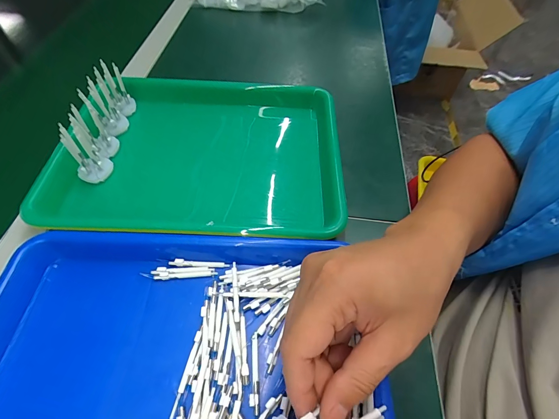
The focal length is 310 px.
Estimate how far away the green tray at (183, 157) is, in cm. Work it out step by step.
Edge pixels: (22, 200), (348, 215)
True size ≈ 40.8 cm
Apparent size = sqrt((348 - 22)^2 + (215 - 200)^2) = 326 px
Distance = focal length * true size / apparent size = 310 * 40.8 / 326 = 38.8 cm
